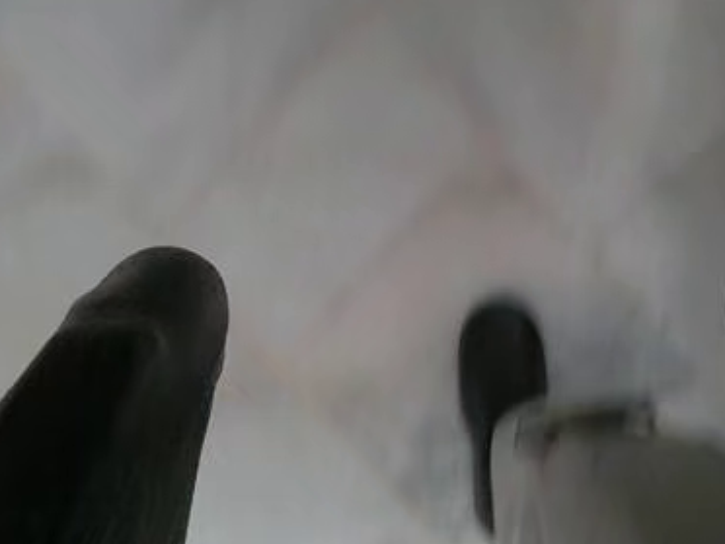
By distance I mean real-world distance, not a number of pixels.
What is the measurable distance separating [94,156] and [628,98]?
430 mm

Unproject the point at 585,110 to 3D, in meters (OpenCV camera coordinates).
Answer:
(0.181, -0.132, 0.628)

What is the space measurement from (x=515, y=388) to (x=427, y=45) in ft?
0.92

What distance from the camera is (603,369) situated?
0.62 meters

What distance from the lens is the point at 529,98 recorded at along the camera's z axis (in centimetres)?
63.0

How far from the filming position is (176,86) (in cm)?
63.7

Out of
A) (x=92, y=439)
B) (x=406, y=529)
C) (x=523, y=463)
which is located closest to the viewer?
(x=92, y=439)

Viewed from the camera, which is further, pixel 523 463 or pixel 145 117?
pixel 145 117

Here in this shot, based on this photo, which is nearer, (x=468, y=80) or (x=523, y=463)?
(x=523, y=463)

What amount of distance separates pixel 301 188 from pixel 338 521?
263mm

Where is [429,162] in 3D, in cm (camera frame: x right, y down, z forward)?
(5.4, -8.9, 63.3)

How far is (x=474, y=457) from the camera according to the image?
0.62 m

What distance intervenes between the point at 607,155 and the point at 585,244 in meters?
0.07

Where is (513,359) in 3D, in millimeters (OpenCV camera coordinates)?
(116, 67, 607)

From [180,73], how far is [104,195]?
114 mm

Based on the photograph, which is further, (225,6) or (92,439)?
(225,6)

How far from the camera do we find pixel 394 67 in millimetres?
634

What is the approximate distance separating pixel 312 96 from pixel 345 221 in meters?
0.10

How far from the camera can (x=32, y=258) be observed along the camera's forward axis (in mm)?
638

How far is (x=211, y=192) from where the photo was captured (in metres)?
0.64

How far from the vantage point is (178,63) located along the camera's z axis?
63.7 cm

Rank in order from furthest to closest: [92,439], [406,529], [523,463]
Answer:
1. [406,529]
2. [523,463]
3. [92,439]

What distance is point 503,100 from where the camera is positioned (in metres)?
0.63
